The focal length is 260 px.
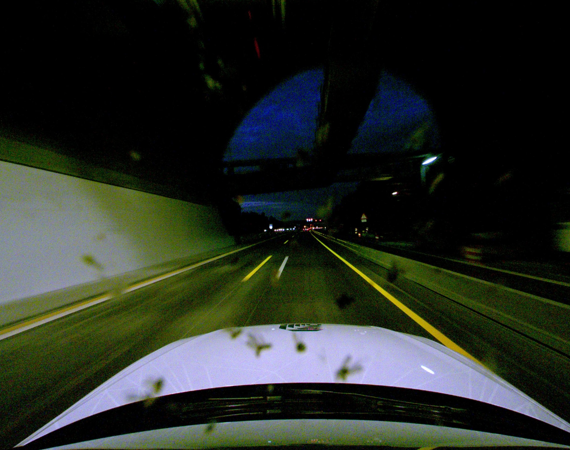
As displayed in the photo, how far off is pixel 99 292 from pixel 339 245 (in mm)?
16448

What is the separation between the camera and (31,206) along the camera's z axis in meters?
6.45

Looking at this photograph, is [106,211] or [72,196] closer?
[72,196]

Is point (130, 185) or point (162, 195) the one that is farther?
point (162, 195)

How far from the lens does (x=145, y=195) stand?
35.0ft

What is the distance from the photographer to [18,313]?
4977 mm

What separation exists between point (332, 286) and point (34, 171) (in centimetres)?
761

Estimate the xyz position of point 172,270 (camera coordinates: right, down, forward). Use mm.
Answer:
(-4079, 1648, 9660)

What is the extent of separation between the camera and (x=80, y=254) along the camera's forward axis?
780 centimetres

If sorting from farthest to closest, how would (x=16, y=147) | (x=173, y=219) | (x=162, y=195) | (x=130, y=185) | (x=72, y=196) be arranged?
(x=173, y=219), (x=162, y=195), (x=130, y=185), (x=72, y=196), (x=16, y=147)

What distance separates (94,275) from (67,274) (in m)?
0.87

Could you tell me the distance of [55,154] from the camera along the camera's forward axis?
6662 millimetres

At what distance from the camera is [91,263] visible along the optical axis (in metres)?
8.06

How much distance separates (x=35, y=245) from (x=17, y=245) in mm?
404

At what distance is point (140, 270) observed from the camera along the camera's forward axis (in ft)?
31.7

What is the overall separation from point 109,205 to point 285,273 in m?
6.28

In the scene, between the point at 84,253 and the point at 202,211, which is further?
the point at 202,211

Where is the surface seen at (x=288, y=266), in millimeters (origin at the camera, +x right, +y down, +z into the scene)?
(184, 1594, 9969)

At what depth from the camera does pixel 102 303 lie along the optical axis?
5591 mm

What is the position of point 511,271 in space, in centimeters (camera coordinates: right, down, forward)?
(700, 141, 764)

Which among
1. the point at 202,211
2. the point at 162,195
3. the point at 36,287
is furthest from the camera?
the point at 202,211

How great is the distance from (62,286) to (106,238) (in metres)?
2.22

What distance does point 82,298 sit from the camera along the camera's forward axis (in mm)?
5859
